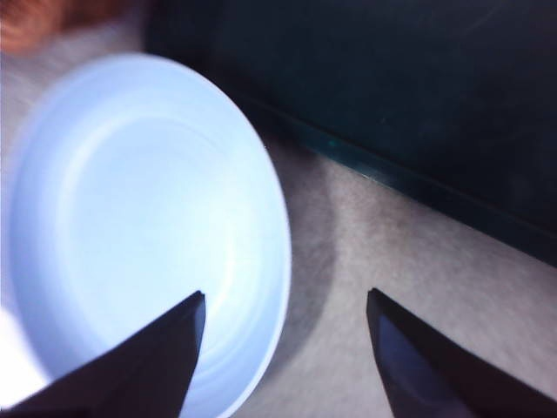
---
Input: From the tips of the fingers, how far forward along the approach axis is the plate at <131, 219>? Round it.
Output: roughly 11 cm
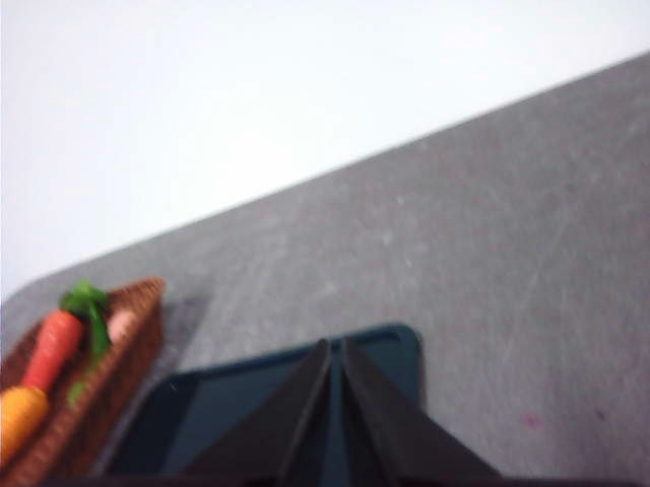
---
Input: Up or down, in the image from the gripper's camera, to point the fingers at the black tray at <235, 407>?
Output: down
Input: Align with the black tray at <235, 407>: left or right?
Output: left
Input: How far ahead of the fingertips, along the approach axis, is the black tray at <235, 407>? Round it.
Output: roughly 20 cm
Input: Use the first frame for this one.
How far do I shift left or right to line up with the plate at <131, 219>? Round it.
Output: left 9 cm
